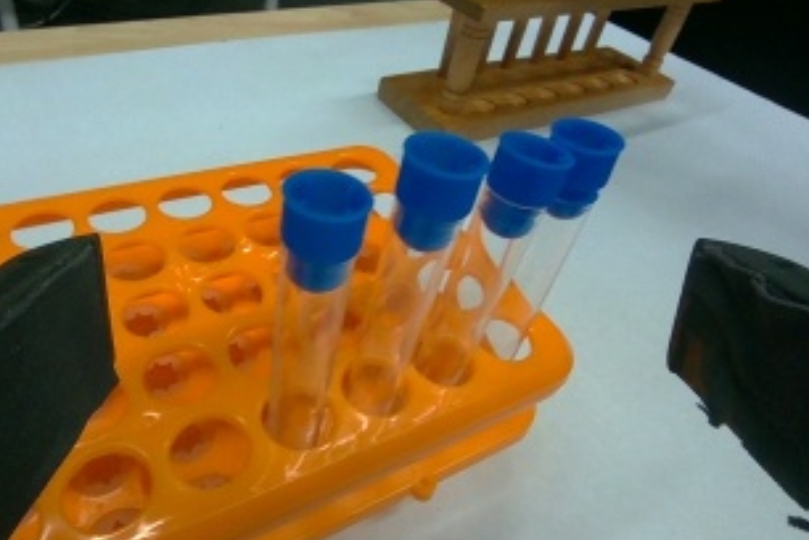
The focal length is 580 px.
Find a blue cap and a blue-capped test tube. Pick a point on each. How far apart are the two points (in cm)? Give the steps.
Blue cap: at (329, 202), depth ~ 10.5 cm
Blue-capped test tube: at (442, 170), depth ~ 10.2 cm
Offset across the image ~ 2.1 cm
Depth offset = 10.5 - 10.2 = 0.3 cm
Total distance = sqrt(offset across the image**2 + depth offset**2) = sqrt(2.1**2 + 0.3**2) = 2.1 cm
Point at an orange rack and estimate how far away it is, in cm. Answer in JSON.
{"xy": [173, 480], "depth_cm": 12.5}
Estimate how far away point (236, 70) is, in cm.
38.4
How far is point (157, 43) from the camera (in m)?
0.45
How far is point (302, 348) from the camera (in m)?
0.12
